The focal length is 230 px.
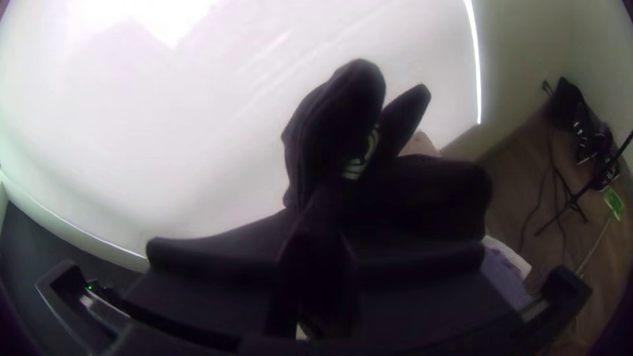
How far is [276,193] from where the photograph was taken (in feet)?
2.359

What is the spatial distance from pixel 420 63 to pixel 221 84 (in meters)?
0.466

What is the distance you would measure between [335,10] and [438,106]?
0.446 meters

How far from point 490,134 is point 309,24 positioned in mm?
1000

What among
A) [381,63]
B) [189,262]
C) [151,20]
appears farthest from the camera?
[381,63]

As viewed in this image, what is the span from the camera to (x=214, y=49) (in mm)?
363

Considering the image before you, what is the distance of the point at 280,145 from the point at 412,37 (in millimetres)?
420

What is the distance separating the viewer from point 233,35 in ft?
1.166

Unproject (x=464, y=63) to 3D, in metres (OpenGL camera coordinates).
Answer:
(0.425, 0.253, -0.517)

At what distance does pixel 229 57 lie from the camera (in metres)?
0.384

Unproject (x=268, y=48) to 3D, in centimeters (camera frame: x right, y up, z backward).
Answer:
(-9.2, 19.6, -39.4)

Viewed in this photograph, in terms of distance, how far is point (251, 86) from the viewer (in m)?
0.442

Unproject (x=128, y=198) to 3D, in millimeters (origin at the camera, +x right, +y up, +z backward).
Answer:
(-661, -167, -578)

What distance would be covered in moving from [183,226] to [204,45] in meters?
0.728

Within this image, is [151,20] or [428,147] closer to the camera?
[151,20]

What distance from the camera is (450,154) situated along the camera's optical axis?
868 millimetres

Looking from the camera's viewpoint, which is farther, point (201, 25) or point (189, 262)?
point (201, 25)

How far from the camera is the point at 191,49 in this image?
0.348 m

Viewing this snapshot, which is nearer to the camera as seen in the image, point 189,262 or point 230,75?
point 189,262

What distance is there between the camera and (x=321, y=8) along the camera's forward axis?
36.0 cm

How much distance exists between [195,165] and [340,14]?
513mm

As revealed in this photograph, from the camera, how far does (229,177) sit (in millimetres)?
621

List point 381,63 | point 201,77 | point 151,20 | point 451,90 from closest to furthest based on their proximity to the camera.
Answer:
1. point 151,20
2. point 201,77
3. point 381,63
4. point 451,90
